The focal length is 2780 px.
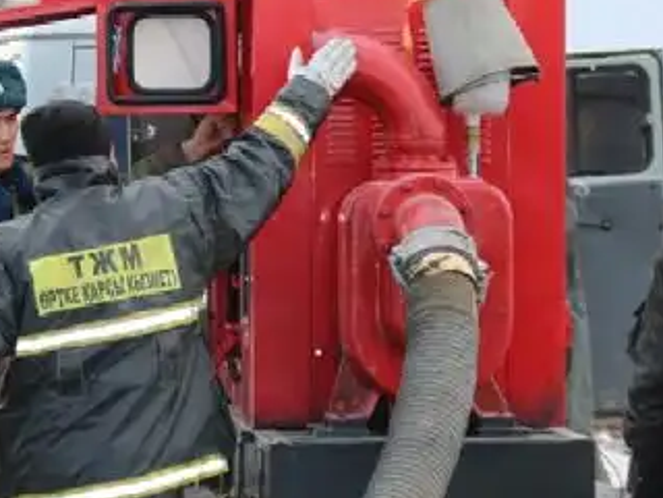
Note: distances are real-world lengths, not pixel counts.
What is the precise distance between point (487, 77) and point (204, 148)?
1421 millimetres

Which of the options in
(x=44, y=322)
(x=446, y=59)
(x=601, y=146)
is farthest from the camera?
(x=601, y=146)

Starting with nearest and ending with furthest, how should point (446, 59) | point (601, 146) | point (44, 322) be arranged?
point (44, 322) → point (446, 59) → point (601, 146)

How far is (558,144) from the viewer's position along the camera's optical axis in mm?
8623

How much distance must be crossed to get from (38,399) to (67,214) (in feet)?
1.53

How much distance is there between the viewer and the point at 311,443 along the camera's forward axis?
7990 millimetres

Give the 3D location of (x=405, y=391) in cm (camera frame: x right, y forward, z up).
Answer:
(20, 743, -38)

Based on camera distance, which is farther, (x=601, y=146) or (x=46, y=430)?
(x=601, y=146)

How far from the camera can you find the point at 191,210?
277 inches

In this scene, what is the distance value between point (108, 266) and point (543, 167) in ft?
6.90

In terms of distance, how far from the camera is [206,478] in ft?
23.1

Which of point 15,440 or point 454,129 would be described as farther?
point 454,129

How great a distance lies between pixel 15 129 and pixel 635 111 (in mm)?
2617

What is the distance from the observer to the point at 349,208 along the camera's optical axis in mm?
8211

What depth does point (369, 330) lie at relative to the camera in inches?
320

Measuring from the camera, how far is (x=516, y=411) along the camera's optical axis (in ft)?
28.2

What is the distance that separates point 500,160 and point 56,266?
2.10 meters

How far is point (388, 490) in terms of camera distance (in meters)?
7.19

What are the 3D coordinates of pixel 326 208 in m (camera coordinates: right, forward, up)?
(-0.02, 8.44, 0.12)

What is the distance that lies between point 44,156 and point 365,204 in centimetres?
129

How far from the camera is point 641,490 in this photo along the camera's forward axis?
22.2ft

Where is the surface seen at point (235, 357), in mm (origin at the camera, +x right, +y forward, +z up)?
(-315, 9087, -356)

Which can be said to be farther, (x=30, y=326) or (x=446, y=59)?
(x=446, y=59)
